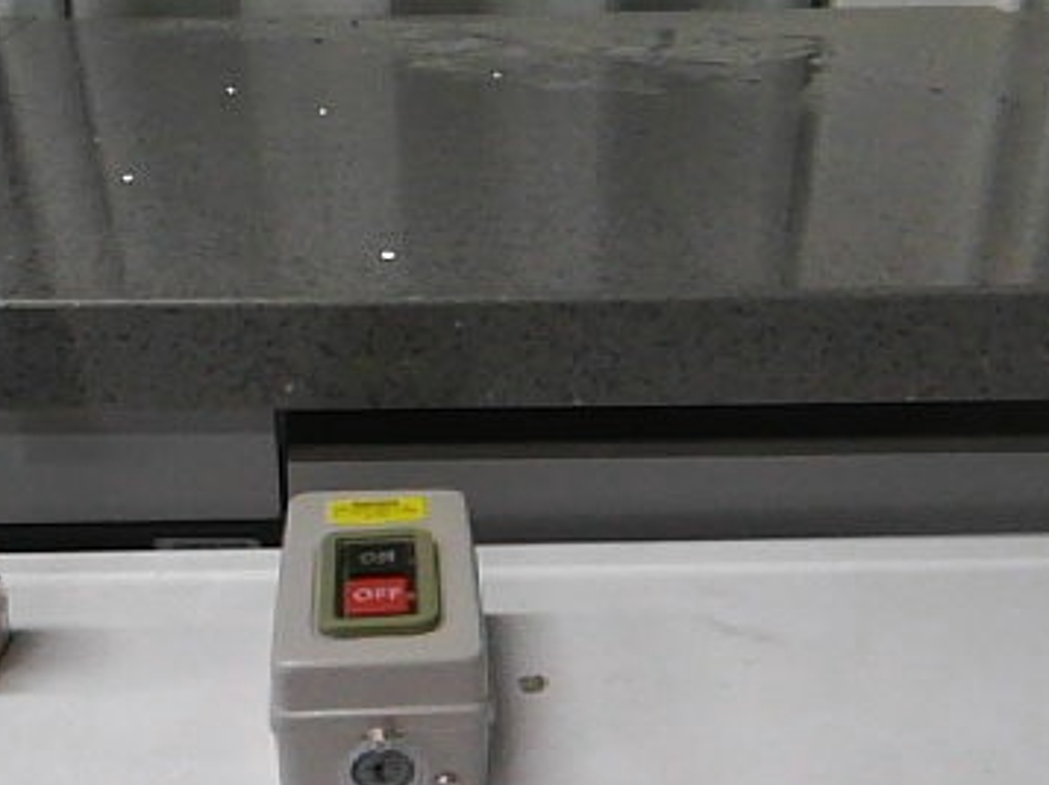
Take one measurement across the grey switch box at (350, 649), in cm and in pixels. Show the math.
Physical size ≈ 5.5 cm
Endpoints: (274, 649), (486, 649)
Size in pixels = 486 - 274 = 212 px
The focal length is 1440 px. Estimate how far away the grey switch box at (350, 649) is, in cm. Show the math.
Distance from the camera = focal length · physical size / size in pixels = 1440 · 5.5 / 212 = 37.4 cm
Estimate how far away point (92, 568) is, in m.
0.514
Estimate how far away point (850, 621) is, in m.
0.475
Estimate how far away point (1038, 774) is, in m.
0.403
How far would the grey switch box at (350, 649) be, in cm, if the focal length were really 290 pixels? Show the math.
Distance from the camera = focal length · physical size / size in pixels = 290 · 5.5 / 212 = 7.5 cm
